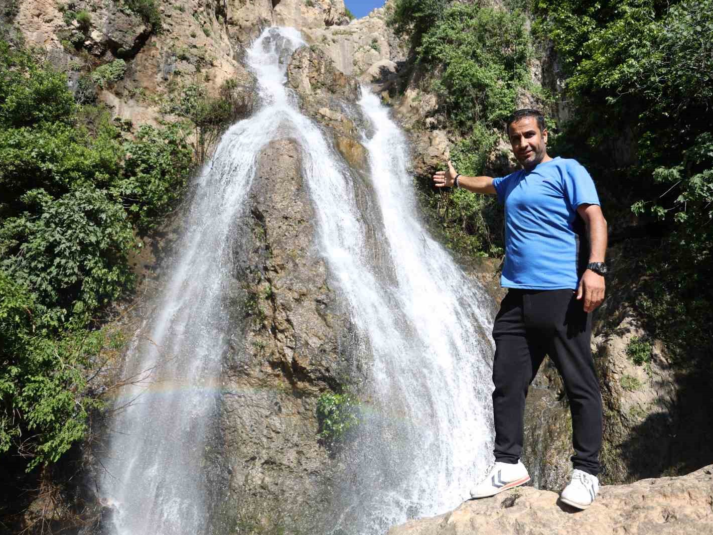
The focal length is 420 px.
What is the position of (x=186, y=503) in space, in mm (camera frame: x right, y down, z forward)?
(-2428, 3373, 5985)

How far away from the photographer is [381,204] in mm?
10176

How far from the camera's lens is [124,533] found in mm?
5791

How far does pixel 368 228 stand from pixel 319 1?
2329 cm

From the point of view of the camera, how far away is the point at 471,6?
47.8 ft

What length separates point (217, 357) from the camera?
6991mm

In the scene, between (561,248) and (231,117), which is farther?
(231,117)

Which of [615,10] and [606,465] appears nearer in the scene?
[606,465]

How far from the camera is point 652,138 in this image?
23.0ft

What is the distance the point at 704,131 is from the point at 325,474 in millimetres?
7574

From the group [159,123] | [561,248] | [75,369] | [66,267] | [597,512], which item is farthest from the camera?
[159,123]

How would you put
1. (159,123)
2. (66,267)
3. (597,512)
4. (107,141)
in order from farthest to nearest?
(159,123), (107,141), (66,267), (597,512)

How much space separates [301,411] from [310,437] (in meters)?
0.41

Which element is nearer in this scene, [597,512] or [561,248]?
[597,512]

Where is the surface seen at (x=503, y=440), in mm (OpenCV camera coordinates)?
(836, 988, 2421)

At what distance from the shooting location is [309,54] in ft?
48.9

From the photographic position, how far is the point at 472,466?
6.27m

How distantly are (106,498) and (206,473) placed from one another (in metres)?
1.48

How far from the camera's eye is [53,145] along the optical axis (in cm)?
731

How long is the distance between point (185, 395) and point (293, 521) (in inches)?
98.9

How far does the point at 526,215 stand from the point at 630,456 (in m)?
5.39

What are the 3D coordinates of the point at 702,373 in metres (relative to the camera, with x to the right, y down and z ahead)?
(4.99, 1.53, 6.17)

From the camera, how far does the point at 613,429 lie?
627 cm
